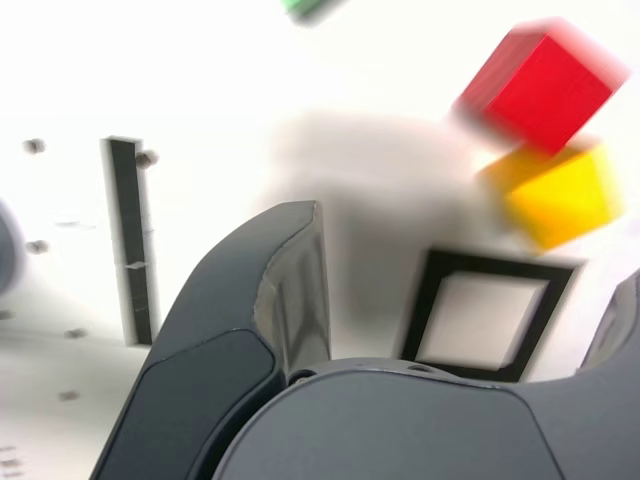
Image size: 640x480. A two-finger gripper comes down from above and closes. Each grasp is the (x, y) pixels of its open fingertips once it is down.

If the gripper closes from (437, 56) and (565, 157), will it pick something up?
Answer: No

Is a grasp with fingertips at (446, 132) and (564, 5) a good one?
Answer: Yes

